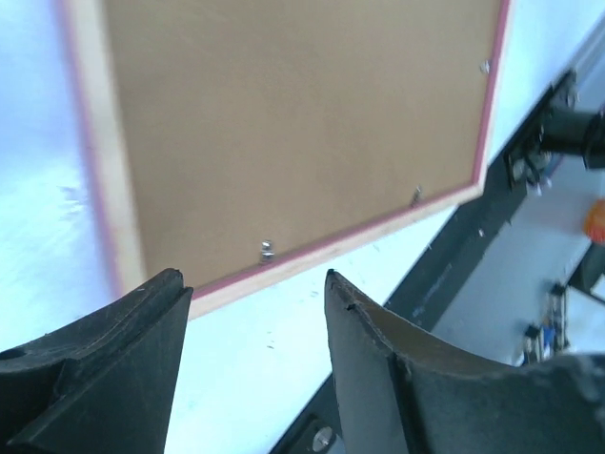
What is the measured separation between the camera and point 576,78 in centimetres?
66.0

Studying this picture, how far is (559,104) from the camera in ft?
2.081

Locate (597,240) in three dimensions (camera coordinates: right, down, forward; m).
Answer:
(0.649, 0.031, 0.958)

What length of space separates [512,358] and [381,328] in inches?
38.03

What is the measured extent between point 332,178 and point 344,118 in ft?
0.162

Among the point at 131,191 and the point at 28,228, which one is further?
the point at 131,191

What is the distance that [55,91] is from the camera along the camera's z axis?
0.651 feet

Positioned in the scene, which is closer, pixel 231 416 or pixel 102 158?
pixel 102 158

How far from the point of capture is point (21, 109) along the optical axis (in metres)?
0.190

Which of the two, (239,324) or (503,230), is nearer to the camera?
(239,324)

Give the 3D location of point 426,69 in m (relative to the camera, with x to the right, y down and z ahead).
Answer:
(0.114, -0.146, 0.393)

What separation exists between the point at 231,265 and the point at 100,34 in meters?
0.172

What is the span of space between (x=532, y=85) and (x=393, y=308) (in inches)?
13.83

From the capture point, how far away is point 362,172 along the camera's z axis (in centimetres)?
37.5

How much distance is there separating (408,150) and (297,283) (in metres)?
0.170

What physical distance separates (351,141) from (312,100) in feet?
0.190

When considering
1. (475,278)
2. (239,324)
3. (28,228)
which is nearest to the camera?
(28,228)

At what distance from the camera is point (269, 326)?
0.362 m

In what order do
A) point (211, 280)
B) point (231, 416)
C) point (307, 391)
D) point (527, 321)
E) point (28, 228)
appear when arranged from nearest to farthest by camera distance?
1. point (28, 228)
2. point (211, 280)
3. point (231, 416)
4. point (307, 391)
5. point (527, 321)

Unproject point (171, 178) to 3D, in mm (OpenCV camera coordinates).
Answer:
(-83, -30, 255)

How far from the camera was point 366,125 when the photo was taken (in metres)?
0.360

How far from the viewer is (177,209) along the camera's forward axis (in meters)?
0.264

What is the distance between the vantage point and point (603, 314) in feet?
7.054
